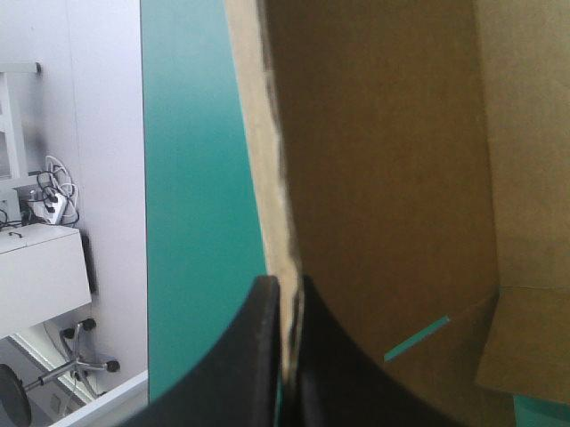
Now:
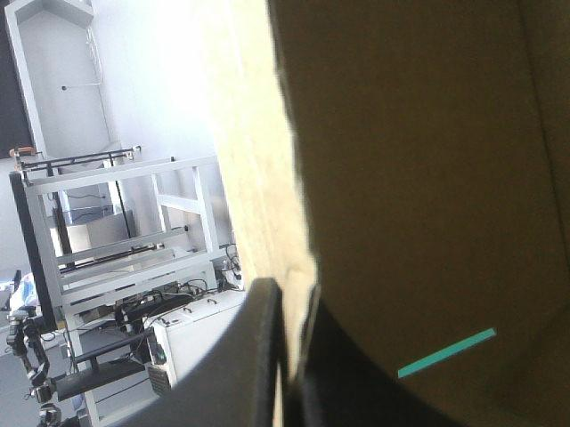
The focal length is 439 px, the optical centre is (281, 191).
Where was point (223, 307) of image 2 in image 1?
[30, 241]
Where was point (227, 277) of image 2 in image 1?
[35, 209]
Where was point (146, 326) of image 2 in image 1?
out of view
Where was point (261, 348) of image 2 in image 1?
on the gripper
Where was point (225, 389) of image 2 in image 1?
on the gripper
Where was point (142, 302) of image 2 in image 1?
out of view
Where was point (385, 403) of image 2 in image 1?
on the gripper
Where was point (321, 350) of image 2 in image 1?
on the gripper
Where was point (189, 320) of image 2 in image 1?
out of view
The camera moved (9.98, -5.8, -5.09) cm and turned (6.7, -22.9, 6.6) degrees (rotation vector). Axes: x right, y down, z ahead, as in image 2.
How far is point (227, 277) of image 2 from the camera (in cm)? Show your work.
Match in image 1: (35, 209)
Lens distortion: small
Without the rotation = (35, 209) rotated by (-6.7, 22.9, -6.6) degrees = (236, 272)
Disparity in x = 236 - 227 = 9 px, too small to triangulate
Depth: about 360.1 cm
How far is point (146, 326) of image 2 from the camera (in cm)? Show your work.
Match in image 1: out of view, so can't triangulate
Depth: about 309.4 cm
